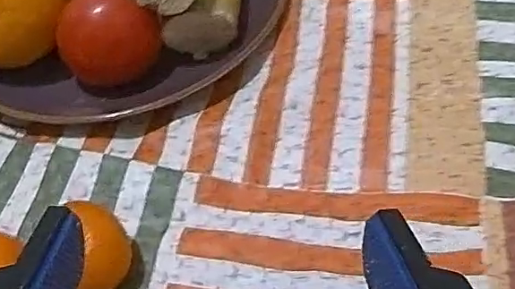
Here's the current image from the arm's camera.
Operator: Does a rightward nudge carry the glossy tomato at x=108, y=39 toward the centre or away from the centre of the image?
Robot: toward the centre
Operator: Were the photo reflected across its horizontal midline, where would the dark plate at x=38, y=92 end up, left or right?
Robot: left
